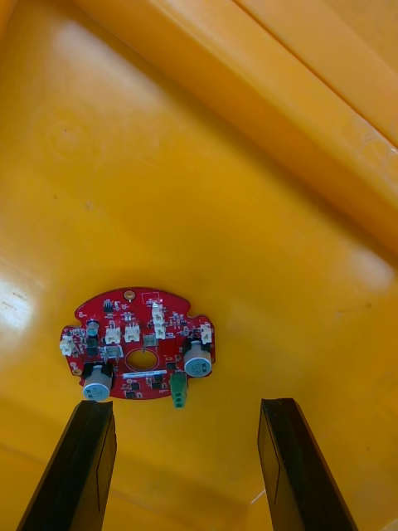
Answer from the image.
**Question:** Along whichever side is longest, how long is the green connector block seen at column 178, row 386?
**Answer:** around 22 millimetres

